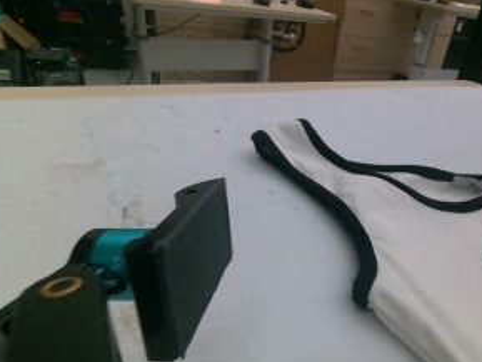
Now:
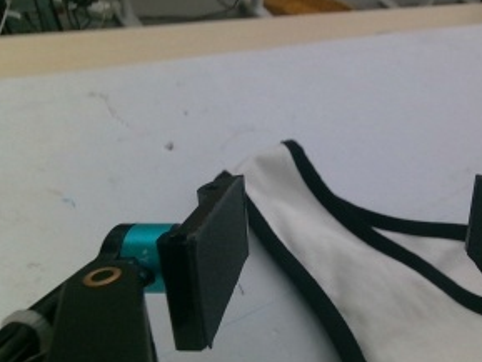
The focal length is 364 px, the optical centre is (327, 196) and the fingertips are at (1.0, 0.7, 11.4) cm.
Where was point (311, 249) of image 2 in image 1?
[316, 172]
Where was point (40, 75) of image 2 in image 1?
[128, 96]
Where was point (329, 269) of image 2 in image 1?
[329, 180]
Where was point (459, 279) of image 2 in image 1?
[419, 190]
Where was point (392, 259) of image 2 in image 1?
[371, 176]
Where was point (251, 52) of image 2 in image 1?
[270, 92]
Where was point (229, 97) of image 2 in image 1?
[256, 110]
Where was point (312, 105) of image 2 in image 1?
[315, 113]
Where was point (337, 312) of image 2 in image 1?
[335, 193]
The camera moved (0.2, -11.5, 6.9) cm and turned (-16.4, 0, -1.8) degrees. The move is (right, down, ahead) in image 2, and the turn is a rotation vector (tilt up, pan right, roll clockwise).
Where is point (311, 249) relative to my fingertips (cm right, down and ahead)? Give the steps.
Same point in image 1: (316, 172)
Lens distortion: small
Without the rotation = (316, 172) rotated by (16.4, 0, 1.8) degrees = (318, 62)
Disparity in y = 62 - 249 = -187 px
Pixels from centre = 62 - 196 = -134 px
Depth = (focal length * move down - pixels from centre * move ahead) / disparity = (364 * (-11.5) - (-134) * 6.9) / (-187) = (-4186 - (-924.6)) / (-187) = -3261.4 / (-187) = 17.4 cm
Right of the camera = (x - centre x) * depth / focal length = (311 - 327) * 17.4 / 364 = -0.8 cm
Down from the camera = (y - centre y) * depth / focal length = (249 - 196) * 17.4 / 364 = 2.5 cm
Offset = (right, down, depth) - fingertips = (-0.8, 2.5, 17.4) - (1.0, 0.7, 11.4) = (-1.8, 1.8, 6.0) cm
Between the fingers? no
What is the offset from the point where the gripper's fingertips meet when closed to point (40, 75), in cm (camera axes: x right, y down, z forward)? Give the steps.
Same point in image 1: (128, 96)
Lens distortion: small
Without the rotation = (128, 96) rotated by (16.4, 0, 1.8) degrees = (106, -37)
Disparity in y = -37 - 75 = -112 px
Pixels from centre = -37 - 196 = -233 px
Depth = (focal length * move down - pixels from centre * move ahead) / disparity = (364 * (-11.5) - (-233) * 6.9) / (-112) = (-4186 - (-1607.7)) / (-112) = -2578.3 / (-112) = 23.0 cm
Right of the camera ~ -18.3 cm
Down from the camera ~ -7.8 cm
Offset = (right, down, depth) - fingertips = (-18.3, -7.8, 23.0) - (1.0, 0.7, 11.4) = (-19.3, -8.5, 11.6) cm
Between the fingers? no
